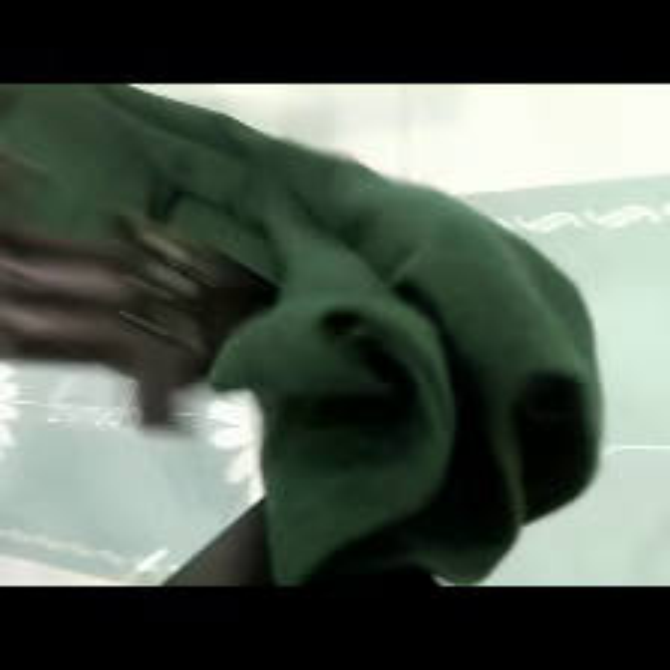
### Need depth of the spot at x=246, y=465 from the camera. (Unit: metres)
0.467m

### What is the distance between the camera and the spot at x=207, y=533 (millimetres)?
488mm

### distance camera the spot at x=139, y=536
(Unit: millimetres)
522mm

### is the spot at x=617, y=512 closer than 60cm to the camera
yes

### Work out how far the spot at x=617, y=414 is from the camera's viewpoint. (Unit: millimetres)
355mm

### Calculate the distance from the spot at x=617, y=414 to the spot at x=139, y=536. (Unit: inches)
13.6in

